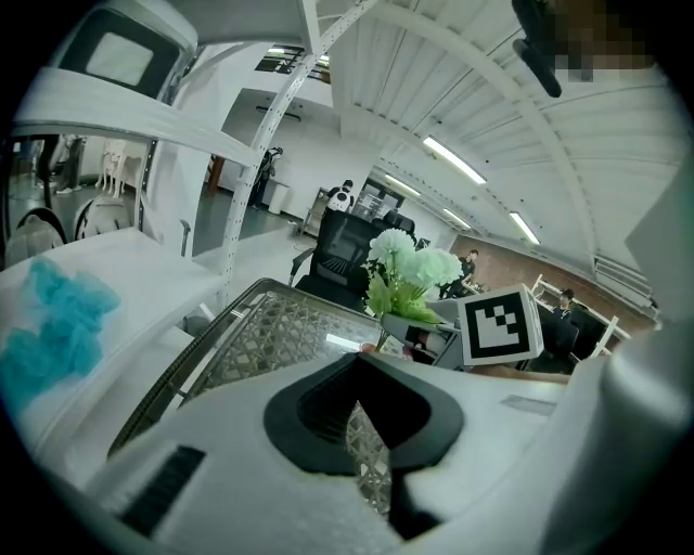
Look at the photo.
Point (270, 215) has a depth from the camera of 3.14m.
As the crow flies, point (270, 215) to point (352, 425) is 3.69m.
The camera sees point (464, 152) at a depth of 2.03m.
Relative to the camera, point (352, 425) sits at a depth of 0.24m.
